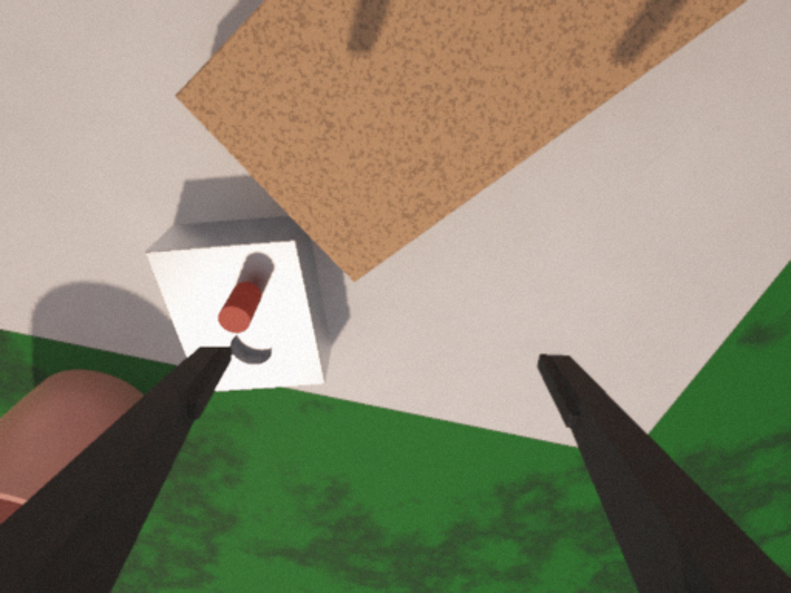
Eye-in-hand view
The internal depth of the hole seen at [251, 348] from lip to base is 0.7 centimeters.
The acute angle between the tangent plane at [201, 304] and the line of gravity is 90°.
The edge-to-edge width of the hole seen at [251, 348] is 1.9 centimeters.
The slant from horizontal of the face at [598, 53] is 0°.
